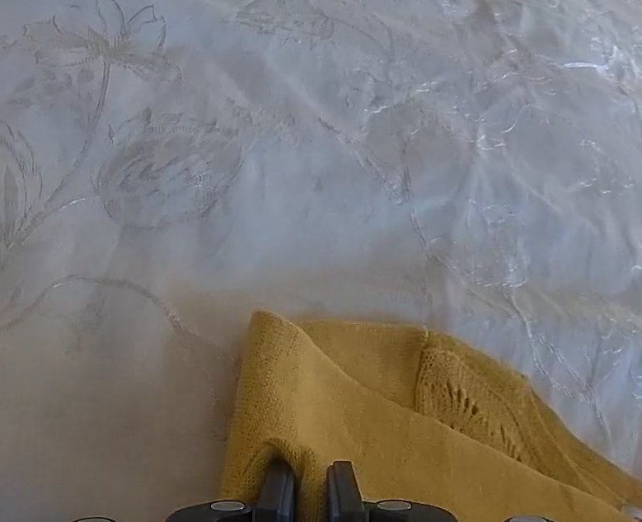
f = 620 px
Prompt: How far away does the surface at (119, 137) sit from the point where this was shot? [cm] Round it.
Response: 24 cm

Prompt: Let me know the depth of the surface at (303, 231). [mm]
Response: 247 mm

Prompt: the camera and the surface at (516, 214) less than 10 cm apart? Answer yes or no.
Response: no

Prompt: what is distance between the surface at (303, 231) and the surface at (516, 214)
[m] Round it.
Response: 0.12 m

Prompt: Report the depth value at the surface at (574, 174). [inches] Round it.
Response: 13 in

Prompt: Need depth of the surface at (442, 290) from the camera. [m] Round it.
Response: 0.26 m

